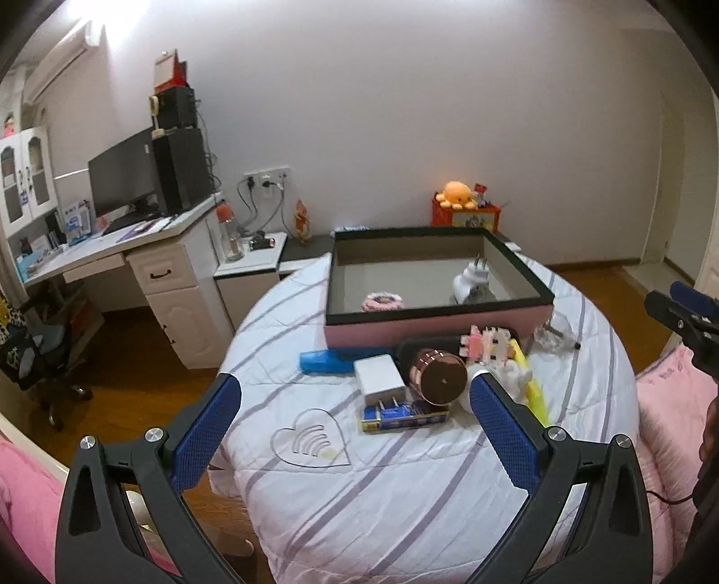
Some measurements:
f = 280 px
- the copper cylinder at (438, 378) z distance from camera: 21 cm
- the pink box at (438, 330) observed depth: 29 cm
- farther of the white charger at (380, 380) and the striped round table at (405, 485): The white charger
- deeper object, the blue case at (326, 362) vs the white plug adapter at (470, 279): The white plug adapter
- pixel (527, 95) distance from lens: 105 cm
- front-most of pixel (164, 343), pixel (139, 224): Pixel (139, 224)
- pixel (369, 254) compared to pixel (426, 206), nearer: Pixel (369, 254)
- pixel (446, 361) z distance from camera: 21 cm
